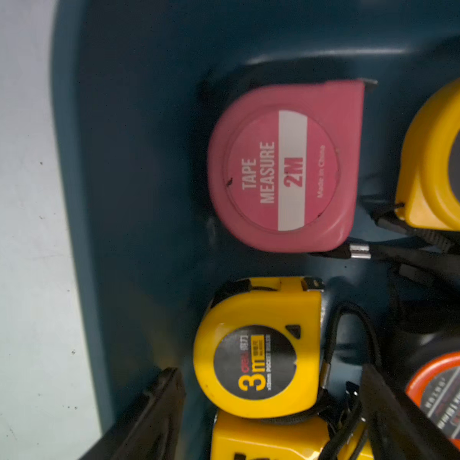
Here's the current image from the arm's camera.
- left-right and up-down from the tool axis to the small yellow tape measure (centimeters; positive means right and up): (0.0, 0.1)
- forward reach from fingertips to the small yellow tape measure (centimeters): 0.6
